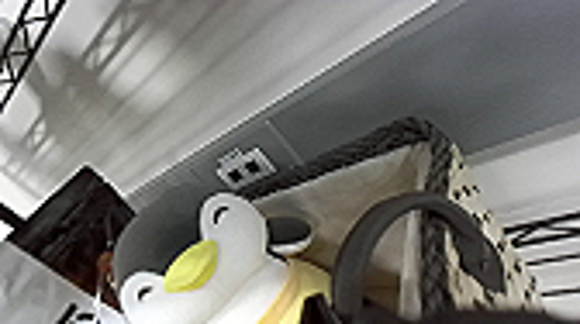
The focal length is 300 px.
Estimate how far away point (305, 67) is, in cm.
30.8
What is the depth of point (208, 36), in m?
0.312
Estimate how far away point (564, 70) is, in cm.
21.7
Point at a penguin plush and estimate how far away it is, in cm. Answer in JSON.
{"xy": [205, 270], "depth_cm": 19.0}
